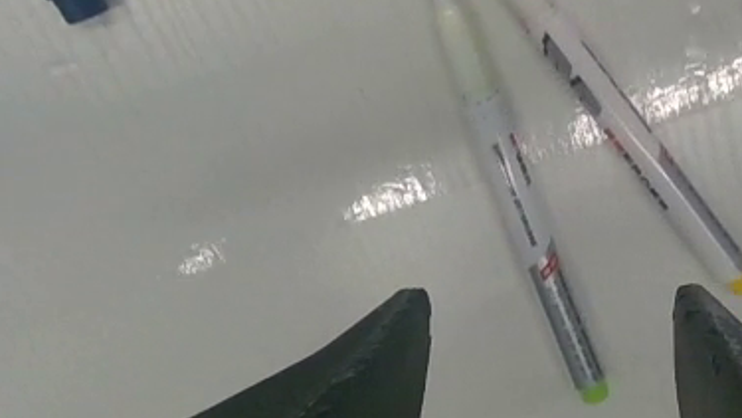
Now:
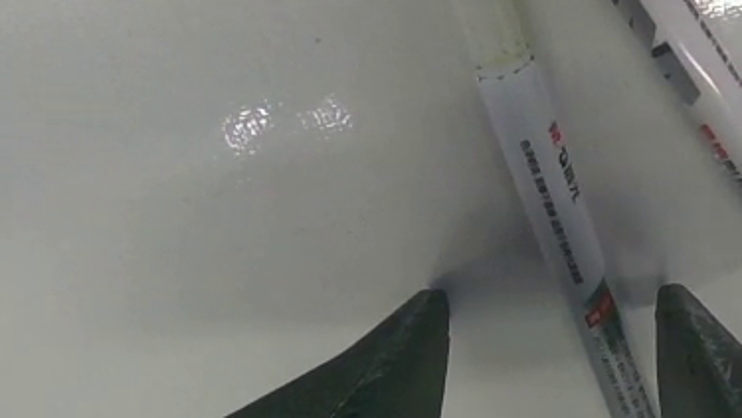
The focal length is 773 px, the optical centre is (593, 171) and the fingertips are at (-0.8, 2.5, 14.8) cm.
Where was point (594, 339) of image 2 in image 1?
[547, 289]
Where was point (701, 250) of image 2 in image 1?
[614, 220]
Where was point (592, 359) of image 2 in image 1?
[545, 306]
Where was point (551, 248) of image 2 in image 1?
[513, 220]
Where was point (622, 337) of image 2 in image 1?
[566, 287]
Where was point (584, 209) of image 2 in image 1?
[535, 191]
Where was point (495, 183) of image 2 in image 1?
[474, 179]
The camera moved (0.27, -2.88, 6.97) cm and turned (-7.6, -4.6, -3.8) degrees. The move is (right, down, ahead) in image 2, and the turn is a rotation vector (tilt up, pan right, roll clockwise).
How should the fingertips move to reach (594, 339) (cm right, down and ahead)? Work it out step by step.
Match in image 1: (547, 289)
Lens distortion: small
With the camera's turn undone = (547, 289) rotated by (7.6, 4.6, 3.8) degrees = (605, 184)
Parallax in y = 184 - 339 = -155 px
Pixels from centre = 184 - 171 = 13 px
Depth = (focal length * move down - pixels from centre * move ahead) / parallax = (773 * (-2.88) - 13 * 6.97) / (-155) = (-2226.24 - 90.61) / (-155) = -2316.85 / (-155) = 14.9 cm
Right of the camera = (x - centre x) * depth / focal length = (594 - 593) * 14.9 / 773 = 0.0 cm
Down from the camera = (y - centre y) * depth / focal length = (339 - 171) * 14.9 / 773 = 3.2 cm
From the fingertips = (right, down, depth) - fingertips = (0.0, 3.2, 14.9) - (-0.8, 2.5, 14.8) = (0.8, 0.7, 0.1) cm
Would closing now pinch that exact spot? yes
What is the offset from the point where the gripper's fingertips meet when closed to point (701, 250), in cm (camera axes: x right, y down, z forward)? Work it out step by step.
Match in image 1: (614, 220)
Lens distortion: small
With the camera's turn undone = (614, 220) rotated by (7.6, 4.6, 3.8) degrees = (677, 121)
Parallax in y = 121 - 250 = -129 px
Pixels from centre = 121 - 171 = -50 px
Depth = (focal length * move down - pixels from centre * move ahead) / parallax = (773 * (-2.88) - (-50) * 6.97) / (-129) = (-2226.24 - (-348.5)) / (-129) = -1877.74 / (-129) = 14.6 cm
Right of the camera = (x - centre x) * depth / focal length = (701 - 593) * 14.6 / 773 = 2.0 cm
Down from the camera = (y - centre y) * depth / focal length = (250 - 171) * 14.6 / 773 = 1.5 cm
From the fingertips = (right, down, depth) - fingertips = (2.0, 1.5, 14.6) - (-0.8, 2.5, 14.8) = (2.8, -1.0, -0.2) cm
Would closing now pinch that exact spot? maybe
